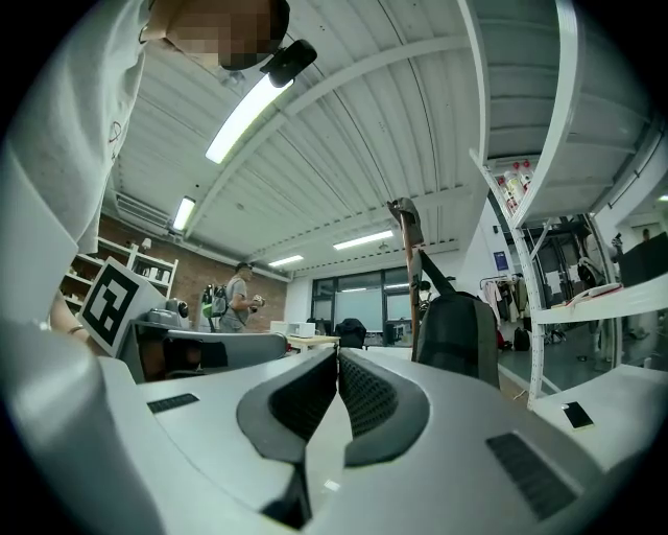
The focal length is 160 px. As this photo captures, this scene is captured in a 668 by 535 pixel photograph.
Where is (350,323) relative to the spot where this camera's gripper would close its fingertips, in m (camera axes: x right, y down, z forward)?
(0.275, 1.061, 3.043)

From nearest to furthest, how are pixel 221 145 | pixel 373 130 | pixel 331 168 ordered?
pixel 221 145 < pixel 373 130 < pixel 331 168

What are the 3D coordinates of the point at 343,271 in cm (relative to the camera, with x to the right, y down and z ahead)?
(20.8, 5.6, 482.5)

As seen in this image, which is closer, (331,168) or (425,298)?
(331,168)

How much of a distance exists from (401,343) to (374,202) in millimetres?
3495

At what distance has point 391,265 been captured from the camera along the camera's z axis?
429.6cm

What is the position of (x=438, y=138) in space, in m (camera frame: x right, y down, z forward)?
(1.162, -1.497, 1.307)

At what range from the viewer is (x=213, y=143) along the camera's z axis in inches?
42.24

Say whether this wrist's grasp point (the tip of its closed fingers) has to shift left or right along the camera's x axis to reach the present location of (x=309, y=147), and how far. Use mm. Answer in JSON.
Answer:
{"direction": "left", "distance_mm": 321}

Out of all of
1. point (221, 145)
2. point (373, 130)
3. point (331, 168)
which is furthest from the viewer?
point (331, 168)

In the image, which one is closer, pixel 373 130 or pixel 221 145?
pixel 221 145

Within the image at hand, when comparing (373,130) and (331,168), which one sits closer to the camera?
(373,130)

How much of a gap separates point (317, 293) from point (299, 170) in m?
3.964

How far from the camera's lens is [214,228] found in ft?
10.140

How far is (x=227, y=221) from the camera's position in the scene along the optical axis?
2901 mm

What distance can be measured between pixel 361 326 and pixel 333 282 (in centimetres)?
223.8

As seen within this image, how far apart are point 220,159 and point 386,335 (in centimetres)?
480.9

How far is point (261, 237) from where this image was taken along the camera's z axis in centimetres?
360.5

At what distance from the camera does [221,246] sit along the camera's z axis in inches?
154.33

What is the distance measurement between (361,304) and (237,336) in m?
4.603

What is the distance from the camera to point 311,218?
295.3 cm

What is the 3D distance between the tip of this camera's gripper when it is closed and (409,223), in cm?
84.4

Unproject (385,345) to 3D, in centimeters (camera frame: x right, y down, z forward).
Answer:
(130.7, 204.8, 392.3)

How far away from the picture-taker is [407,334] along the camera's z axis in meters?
3.773

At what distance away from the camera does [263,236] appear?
11.649 feet

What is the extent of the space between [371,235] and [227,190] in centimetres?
258.0

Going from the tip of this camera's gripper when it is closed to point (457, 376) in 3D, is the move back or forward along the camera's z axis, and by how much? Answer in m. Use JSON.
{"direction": "back", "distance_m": 0.052}
